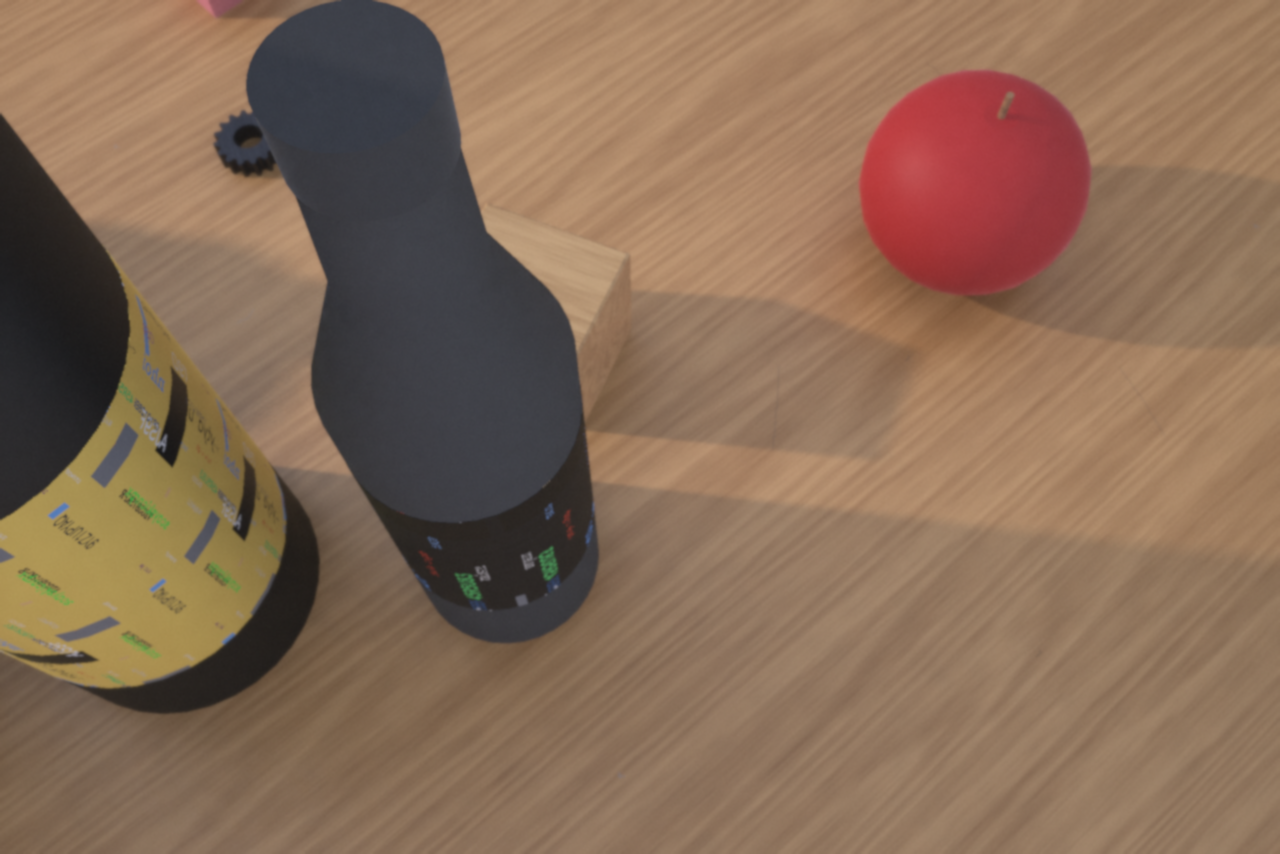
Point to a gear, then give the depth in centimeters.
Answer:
(234, 142), 44.6 centimeters

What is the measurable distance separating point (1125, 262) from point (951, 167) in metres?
0.106

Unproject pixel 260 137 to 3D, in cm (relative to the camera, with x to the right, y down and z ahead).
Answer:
(-15.2, -11.6, 45.5)

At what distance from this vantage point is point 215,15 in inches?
18.93

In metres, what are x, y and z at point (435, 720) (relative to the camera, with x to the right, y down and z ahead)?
(-0.065, 0.093, 0.359)

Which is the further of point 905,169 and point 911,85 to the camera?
point 911,85

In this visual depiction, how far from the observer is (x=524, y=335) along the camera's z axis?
23.3 centimetres

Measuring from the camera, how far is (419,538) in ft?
0.920

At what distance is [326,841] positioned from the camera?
344 millimetres

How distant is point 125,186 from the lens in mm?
446

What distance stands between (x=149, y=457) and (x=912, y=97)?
27.0cm

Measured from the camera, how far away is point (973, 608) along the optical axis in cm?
37.4

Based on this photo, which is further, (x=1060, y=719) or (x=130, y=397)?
(x=1060, y=719)

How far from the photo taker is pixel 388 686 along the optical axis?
0.364 metres

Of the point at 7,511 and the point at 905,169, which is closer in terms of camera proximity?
the point at 7,511

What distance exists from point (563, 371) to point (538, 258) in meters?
0.130

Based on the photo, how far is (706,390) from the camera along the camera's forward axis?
1.337 feet

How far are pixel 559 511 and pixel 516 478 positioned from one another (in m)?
0.038
